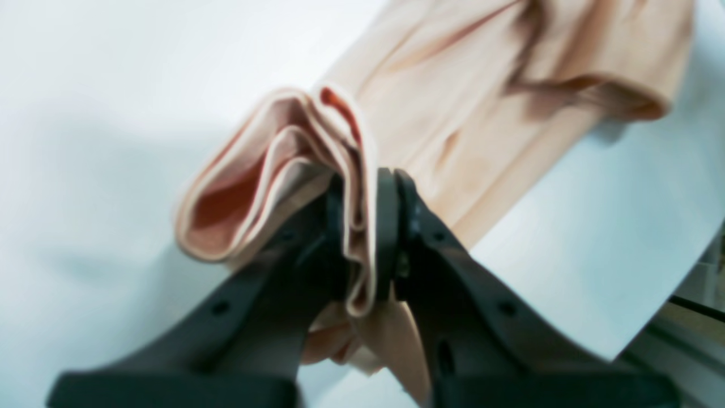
the spot at pixel column 669, row 71 distance from lens:
171mm.
shallower of the spot at pixel column 561, row 392 and the spot at pixel column 193, row 296:
The spot at pixel column 561, row 392.
the spot at pixel column 531, row 186 camera range:
210mm.
measured depth of the spot at pixel column 706, row 42:
199mm.
